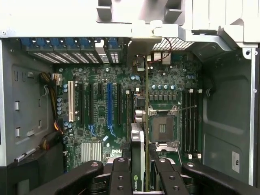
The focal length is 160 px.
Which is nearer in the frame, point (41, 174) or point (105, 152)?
point (41, 174)

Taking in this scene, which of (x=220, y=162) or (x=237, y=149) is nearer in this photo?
(x=237, y=149)

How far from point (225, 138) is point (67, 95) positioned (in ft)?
1.05

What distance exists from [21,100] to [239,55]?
324 millimetres

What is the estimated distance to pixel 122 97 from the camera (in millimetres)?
350

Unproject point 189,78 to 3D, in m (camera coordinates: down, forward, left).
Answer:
(-0.047, 0.351, -0.132)

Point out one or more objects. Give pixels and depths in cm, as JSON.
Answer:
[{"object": "gpu", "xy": [138, 142], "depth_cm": 13.2}, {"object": "motherboard", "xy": [101, 121], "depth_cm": 35.0}, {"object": "processor socket", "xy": [162, 128], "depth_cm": 35.5}]

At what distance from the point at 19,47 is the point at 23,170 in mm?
176

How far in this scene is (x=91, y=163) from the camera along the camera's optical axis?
10.0 cm

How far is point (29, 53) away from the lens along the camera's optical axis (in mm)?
247

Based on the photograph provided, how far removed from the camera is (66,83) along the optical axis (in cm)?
34.5

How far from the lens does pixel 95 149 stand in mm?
346

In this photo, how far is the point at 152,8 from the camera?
0.36 metres

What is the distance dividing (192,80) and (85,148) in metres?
0.28

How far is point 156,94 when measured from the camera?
35.3cm

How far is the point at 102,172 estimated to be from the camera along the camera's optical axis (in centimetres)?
9.9

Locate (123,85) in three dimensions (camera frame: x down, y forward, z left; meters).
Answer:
(-0.031, 0.350, 0.015)

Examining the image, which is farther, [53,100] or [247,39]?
[53,100]
